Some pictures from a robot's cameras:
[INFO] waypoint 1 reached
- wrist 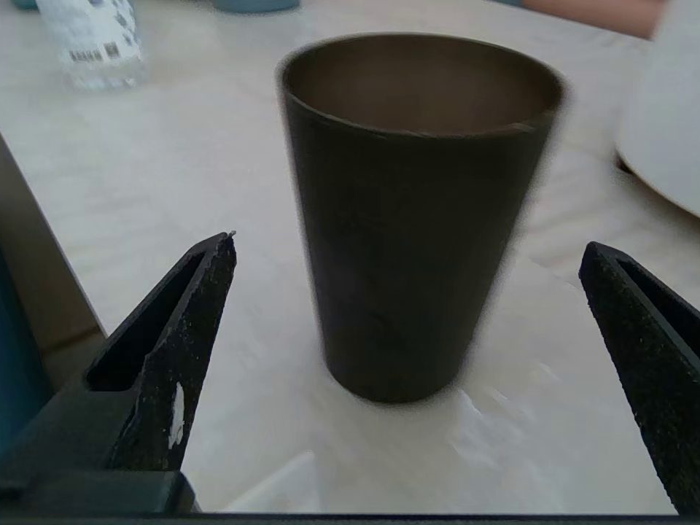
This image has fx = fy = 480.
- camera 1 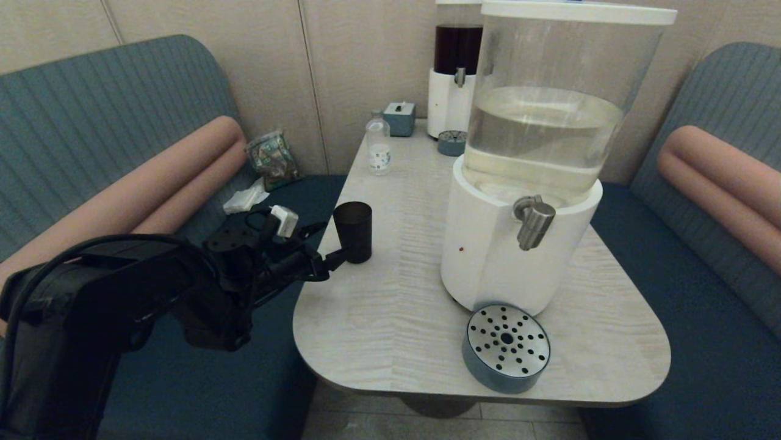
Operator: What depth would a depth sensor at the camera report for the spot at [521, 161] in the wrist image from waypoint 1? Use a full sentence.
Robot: The z-distance from the camera to the spot at [521, 161] in the wrist image from waypoint 1 is 124 millimeters.
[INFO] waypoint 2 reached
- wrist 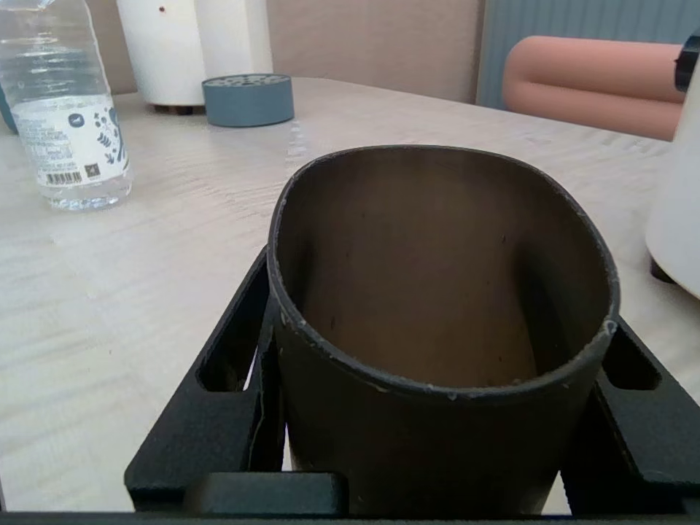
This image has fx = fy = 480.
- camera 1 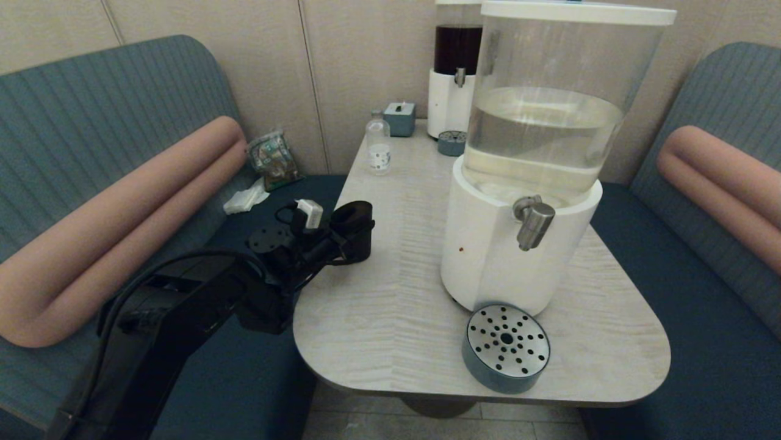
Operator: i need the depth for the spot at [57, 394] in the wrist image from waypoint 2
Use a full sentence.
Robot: Judging by eye, the spot at [57, 394] in the wrist image from waypoint 2 is 217 millimeters from the camera.
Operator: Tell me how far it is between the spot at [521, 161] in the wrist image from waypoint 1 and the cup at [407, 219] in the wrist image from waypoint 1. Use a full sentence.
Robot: The distance separating the spot at [521, 161] in the wrist image from waypoint 1 and the cup at [407, 219] in the wrist image from waypoint 1 is roughly 33 millimeters.
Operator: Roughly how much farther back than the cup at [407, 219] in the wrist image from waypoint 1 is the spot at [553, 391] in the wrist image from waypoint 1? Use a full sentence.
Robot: The additional distance from the camera to the spot at [553, 391] in the wrist image from waypoint 1, beyond the cup at [407, 219] in the wrist image from waypoint 1, is 63 millimeters.
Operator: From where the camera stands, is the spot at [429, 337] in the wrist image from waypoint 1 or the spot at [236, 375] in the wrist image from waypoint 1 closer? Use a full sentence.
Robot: In the comparison between the spot at [429, 337] in the wrist image from waypoint 1 and the spot at [236, 375] in the wrist image from waypoint 1, the closer to the camera is the spot at [429, 337] in the wrist image from waypoint 1.
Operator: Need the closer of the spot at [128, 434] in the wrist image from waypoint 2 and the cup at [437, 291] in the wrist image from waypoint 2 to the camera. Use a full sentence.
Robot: In the depth comparison of the spot at [128, 434] in the wrist image from waypoint 2 and the cup at [437, 291] in the wrist image from waypoint 2, the closer one is the cup at [437, 291] in the wrist image from waypoint 2.
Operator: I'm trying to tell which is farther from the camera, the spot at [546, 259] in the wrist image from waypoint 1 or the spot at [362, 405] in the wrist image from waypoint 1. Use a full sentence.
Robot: Of the spot at [546, 259] in the wrist image from waypoint 1 and the spot at [362, 405] in the wrist image from waypoint 1, the more distant from the viewpoint is the spot at [546, 259] in the wrist image from waypoint 1.
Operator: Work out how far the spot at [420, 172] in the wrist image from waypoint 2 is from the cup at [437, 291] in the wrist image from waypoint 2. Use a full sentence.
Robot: The real-world distance between the spot at [420, 172] in the wrist image from waypoint 2 and the cup at [437, 291] in the wrist image from waypoint 2 is approximately 36 millimeters.
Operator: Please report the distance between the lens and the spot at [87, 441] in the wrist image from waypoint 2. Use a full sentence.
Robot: The camera is separated from the spot at [87, 441] in the wrist image from waypoint 2 by 190 millimeters.
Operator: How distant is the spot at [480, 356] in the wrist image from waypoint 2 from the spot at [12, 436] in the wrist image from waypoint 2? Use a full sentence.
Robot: The Euclidean distance from the spot at [12, 436] in the wrist image from waypoint 2 to the spot at [480, 356] in the wrist image from waypoint 2 measures 192 millimeters.
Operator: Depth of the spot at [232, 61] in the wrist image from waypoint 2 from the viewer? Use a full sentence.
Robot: The spot at [232, 61] in the wrist image from waypoint 2 sits 776 millimeters from the camera.
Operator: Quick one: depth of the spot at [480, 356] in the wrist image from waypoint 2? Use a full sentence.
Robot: The spot at [480, 356] in the wrist image from waypoint 2 appears at a camera distance of 135 millimeters.
